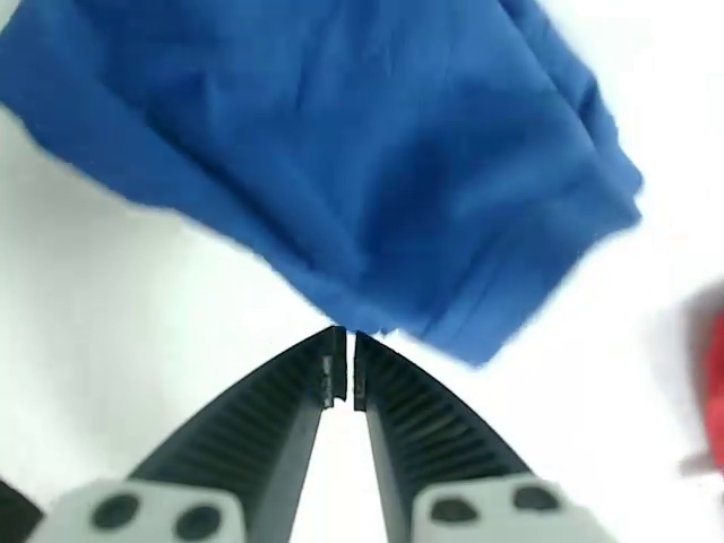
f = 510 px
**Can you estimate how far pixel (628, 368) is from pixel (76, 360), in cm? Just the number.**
23.9

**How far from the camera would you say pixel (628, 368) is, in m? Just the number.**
0.217

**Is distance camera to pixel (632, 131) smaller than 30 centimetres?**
Yep

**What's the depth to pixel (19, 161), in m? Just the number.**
0.187

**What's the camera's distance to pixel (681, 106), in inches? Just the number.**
6.7

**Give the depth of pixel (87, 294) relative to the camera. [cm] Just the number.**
21.1

